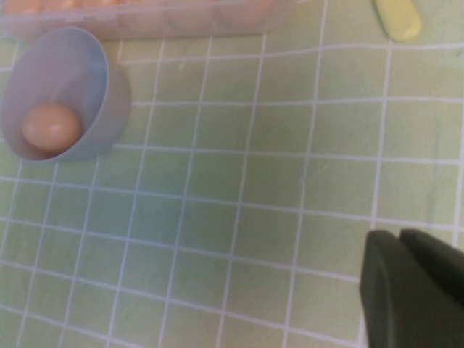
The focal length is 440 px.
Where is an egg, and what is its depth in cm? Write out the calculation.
Pixel: (52, 127)
Edges: (41, 149), (63, 106)
Apparent size = sqrt((63 - 41)^2 + (149 - 106)^2) = 48 px
Physical size ≈ 4.2 cm
Depth = focal length * physical size / apparent size = 440 * 4.2 / 48 = 38.5 cm
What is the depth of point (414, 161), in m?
0.281
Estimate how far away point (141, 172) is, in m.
0.371
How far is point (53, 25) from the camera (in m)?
0.389
